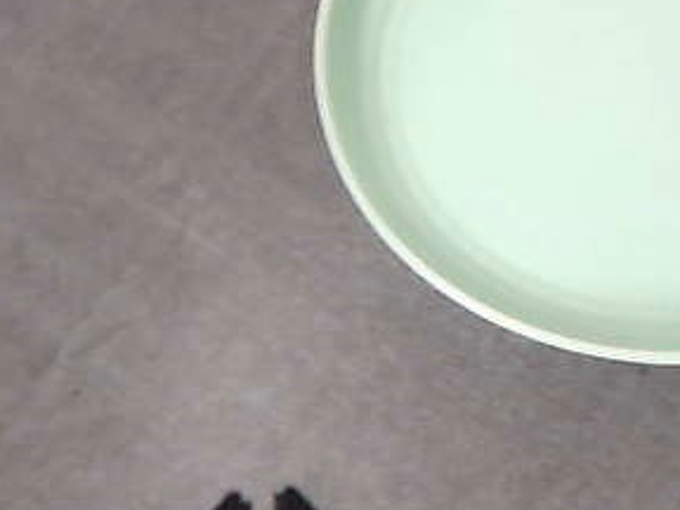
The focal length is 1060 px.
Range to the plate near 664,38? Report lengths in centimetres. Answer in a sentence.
Its depth is about 33.4 centimeters.

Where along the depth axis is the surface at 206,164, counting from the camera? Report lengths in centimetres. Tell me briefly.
Roughly 35.5 centimeters from the viewpoint.

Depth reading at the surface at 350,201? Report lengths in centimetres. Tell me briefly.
Estimated at 34.1 centimeters.

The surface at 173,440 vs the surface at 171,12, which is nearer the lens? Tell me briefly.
Looks like the surface at 173,440.

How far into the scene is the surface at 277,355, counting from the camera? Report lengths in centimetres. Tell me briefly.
Close to 32.9 centimeters.

